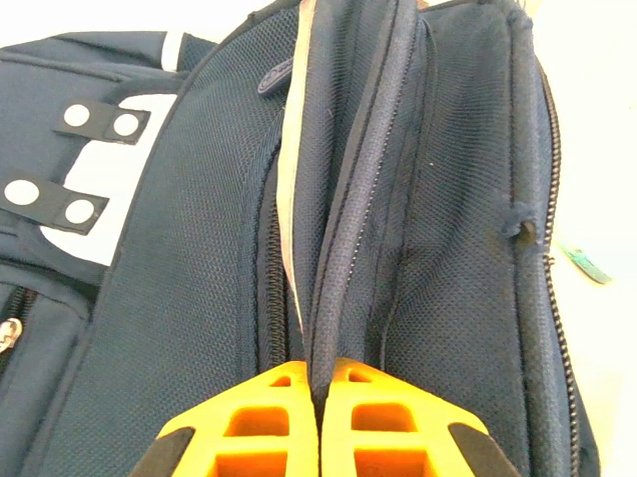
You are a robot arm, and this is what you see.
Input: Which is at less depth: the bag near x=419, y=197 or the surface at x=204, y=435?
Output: surface at x=204, y=435
